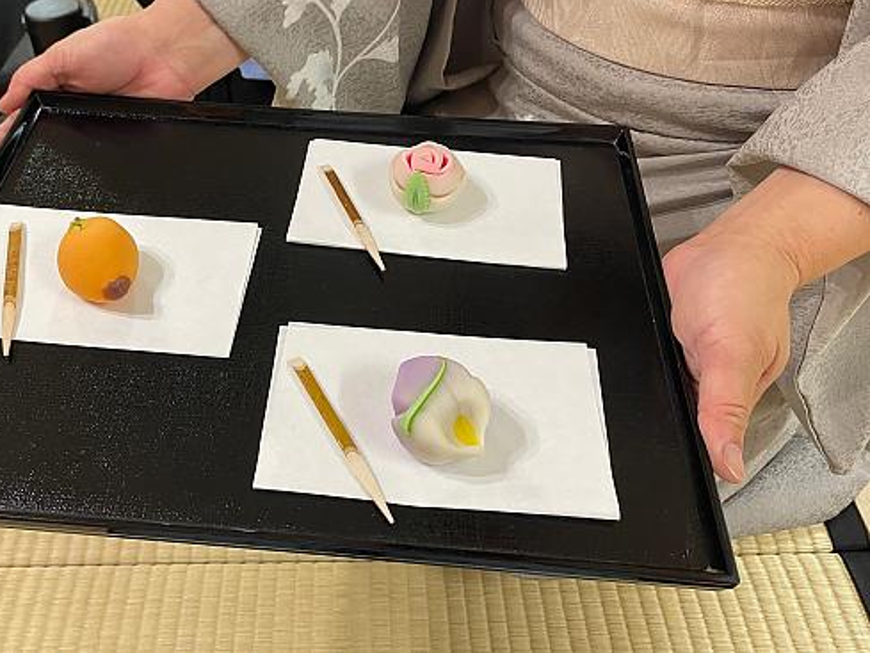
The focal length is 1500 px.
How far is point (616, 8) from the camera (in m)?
0.780
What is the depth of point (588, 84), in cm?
80.5
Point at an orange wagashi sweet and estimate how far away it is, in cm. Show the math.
Pixel: (98, 258)
Endpoints: (79, 217), (116, 299)
Apparent size = √((116 - 79)² + (299 - 217)²) = 90 px
Real size ≈ 4.0 cm
Distance = focal length · real size / apparent size = 1500 · 4.0 / 90 = 66.7 cm
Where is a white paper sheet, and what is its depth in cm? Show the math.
Pixel: (518, 431)
Endpoints: (269, 406), (604, 442)
Apparent size = √((604 - 269)² + (442 - 406)²) = 337 px
Real size ≈ 14.3 cm
Distance = focal length · real size / apparent size = 1500 · 14.3 / 337 = 63.6 cm
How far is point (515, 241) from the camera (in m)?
0.715
